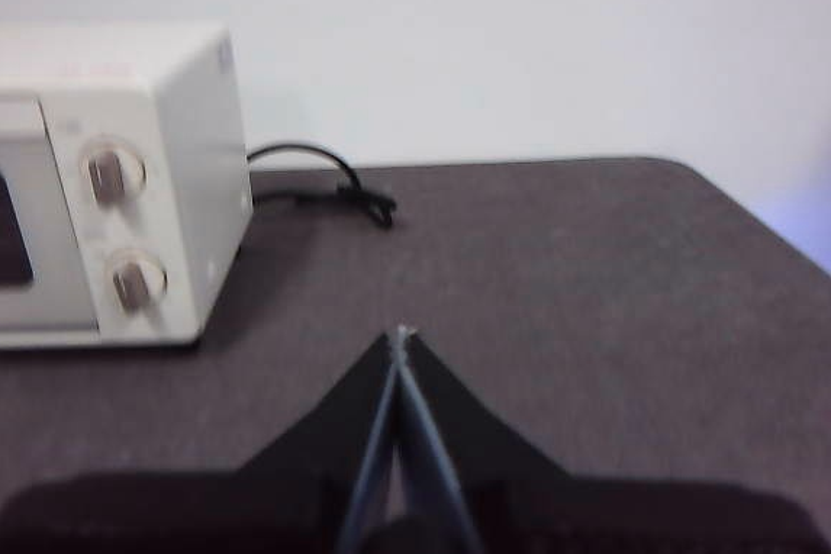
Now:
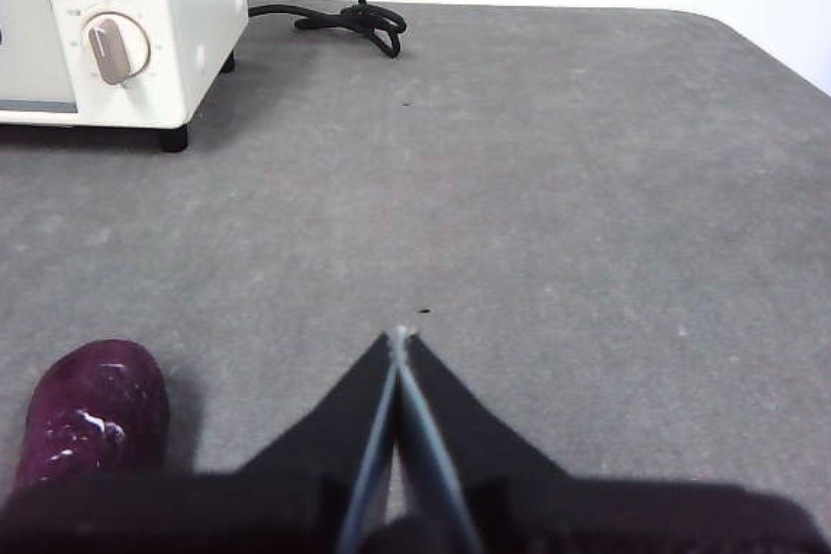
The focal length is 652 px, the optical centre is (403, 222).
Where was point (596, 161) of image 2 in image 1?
[577, 338]
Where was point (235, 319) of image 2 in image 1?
hidden
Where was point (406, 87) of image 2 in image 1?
[399, 262]
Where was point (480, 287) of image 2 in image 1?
hidden
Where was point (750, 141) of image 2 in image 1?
[720, 305]
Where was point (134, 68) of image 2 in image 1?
[152, 298]
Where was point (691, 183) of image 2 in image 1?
[666, 358]
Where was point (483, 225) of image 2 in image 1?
hidden
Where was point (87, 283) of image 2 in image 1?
hidden
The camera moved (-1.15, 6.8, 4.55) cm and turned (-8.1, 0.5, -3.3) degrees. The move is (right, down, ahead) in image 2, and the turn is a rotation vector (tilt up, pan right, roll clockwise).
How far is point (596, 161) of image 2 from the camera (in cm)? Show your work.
In image 1: (577, 338)
Lens distortion: small
With the camera's turn undone = (577, 338) rotated by (8.1, -0.5, 3.3) degrees = (564, 254)
Disparity in y = 254 - 161 = 93 px
Pixels from centre = 254 - 222 = 32 px
Depth = (focal length × move down - pixels from centre × move ahead) / disparity = (652 × 6.8 - 32 × 4.55) / 93 = (4433.6 - 145.6) / 93 = 4288 / 93 = 46.1 cm
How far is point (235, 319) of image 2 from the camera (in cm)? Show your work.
In image 1: hidden, so can't triangulate
Estimated depth ≈ 31.0 cm
